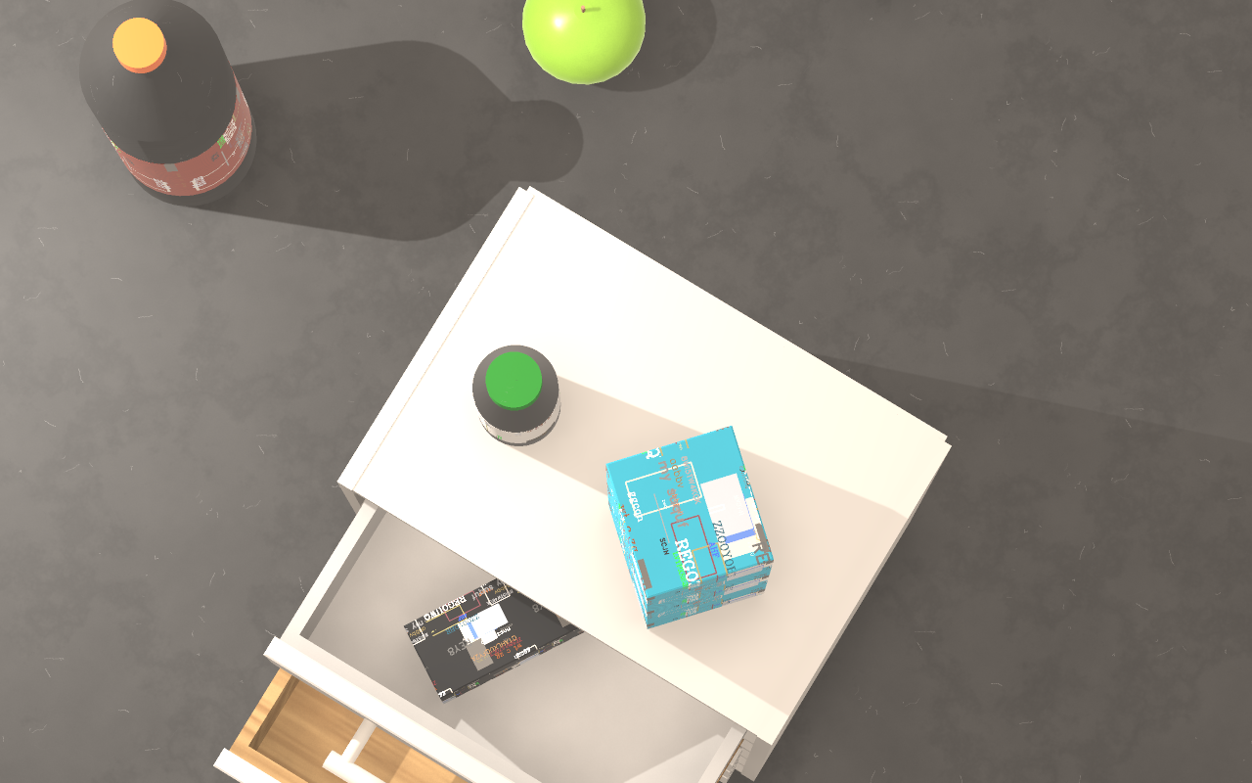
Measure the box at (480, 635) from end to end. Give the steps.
Real size ≈ 7.3 cm
Edges: (424, 664), (540, 605)
Size in the image = √((540 − 424)² + (664 − 605)²) = 130 px
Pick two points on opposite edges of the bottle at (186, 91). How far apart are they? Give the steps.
Real size ≈ 8.6 cm
Edges: (108, 138), (230, 65)
Size in the image = √((230 − 108)² + (138 − 65)²) = 142 px
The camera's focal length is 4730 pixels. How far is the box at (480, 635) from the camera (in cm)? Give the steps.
Depth = focal length × real size ÷ size in the image = 4730 × 7.3 ÷ 130 = 265.6 cm
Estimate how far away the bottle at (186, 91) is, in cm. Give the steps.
Depth = focal length × real size ÷ size in the image = 4730 × 8.6 ÷ 142 = 286.5 cm
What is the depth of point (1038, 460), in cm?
304.2
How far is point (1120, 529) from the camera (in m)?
3.036
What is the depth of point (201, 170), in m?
2.958
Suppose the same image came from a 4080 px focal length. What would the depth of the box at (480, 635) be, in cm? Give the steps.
Depth = focal length × real size ÷ size in the image = 4080 × 7.3 ÷ 130 = 229.1 cm
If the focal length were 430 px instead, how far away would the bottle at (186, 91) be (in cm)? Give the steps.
Depth = focal length × real size ÷ size in the image = 430 × 8.6 ÷ 142 = 26.0 cm
